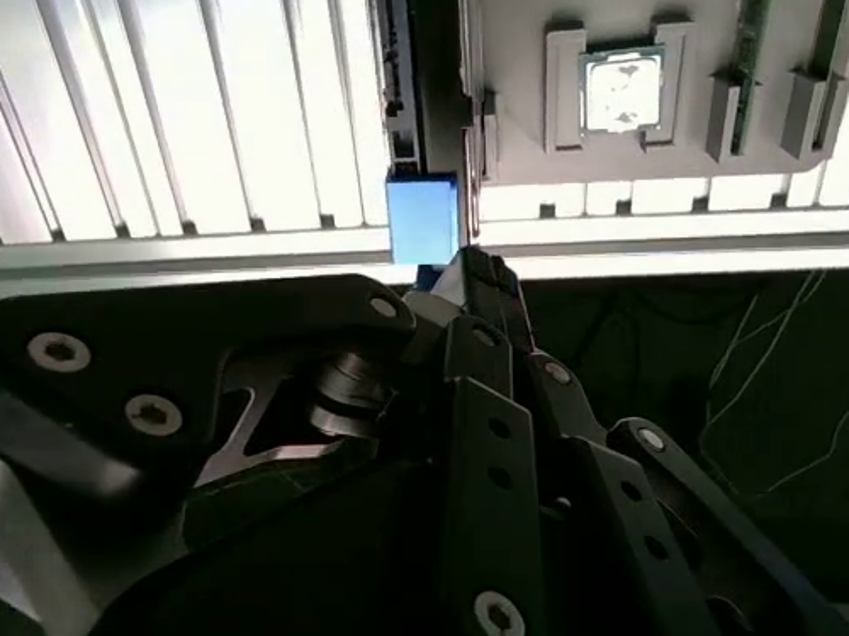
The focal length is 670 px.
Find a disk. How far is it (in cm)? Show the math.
Location: (421, 219)
Edge pixels: (422, 176), (425, 269)
Size in pixels = √((425 − 422)² + (269 − 176)²) = 93 px
Physical size ≈ 2.8 cm
Distance = focal length × physical size / size in pixels = 670 × 2.8 / 93 = 20.2 cm
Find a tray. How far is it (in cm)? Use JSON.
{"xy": [515, 41], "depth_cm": 30.6}
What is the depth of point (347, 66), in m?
0.325
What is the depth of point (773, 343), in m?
1.364
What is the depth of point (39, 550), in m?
0.069
